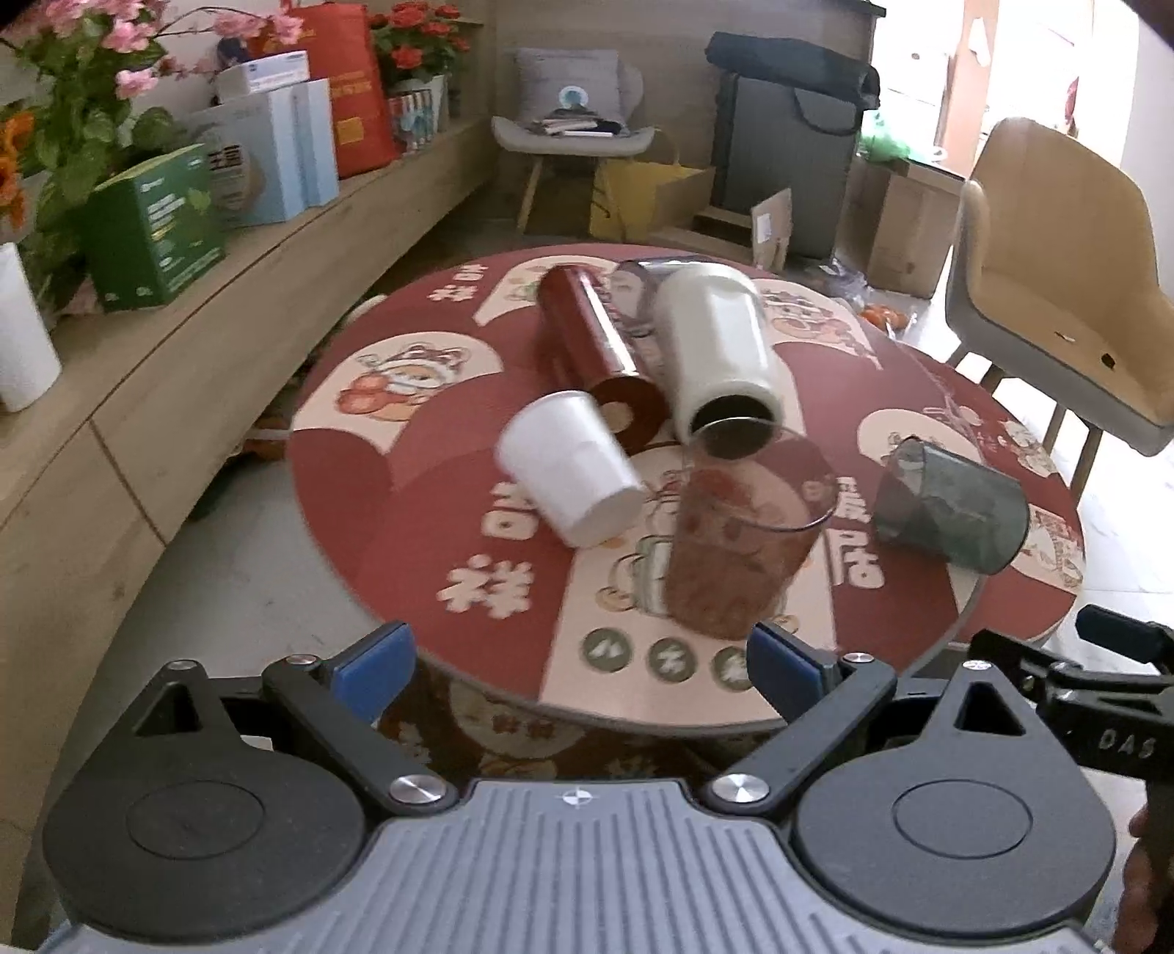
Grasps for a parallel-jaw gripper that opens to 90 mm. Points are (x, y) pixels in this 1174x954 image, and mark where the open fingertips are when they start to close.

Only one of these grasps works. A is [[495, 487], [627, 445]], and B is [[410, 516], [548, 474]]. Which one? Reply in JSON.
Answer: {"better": "A", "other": "finger_hits_object"}

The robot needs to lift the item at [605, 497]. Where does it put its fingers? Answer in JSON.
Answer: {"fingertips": [[513, 497], [631, 456]]}

